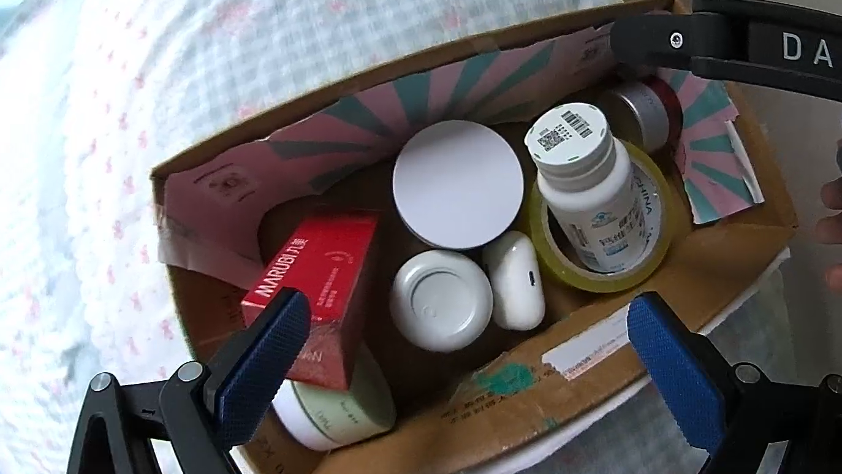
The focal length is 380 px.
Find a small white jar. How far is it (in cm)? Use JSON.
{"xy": [441, 301], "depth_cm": 18.6}
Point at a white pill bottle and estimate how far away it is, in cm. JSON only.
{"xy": [583, 191], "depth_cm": 17.1}
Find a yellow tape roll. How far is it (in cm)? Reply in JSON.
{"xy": [641, 264], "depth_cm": 20.6}
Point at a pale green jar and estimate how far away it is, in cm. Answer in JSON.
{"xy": [342, 414], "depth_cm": 14.5}
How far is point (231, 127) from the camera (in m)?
0.142
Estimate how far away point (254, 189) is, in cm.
19.0
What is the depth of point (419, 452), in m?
0.137
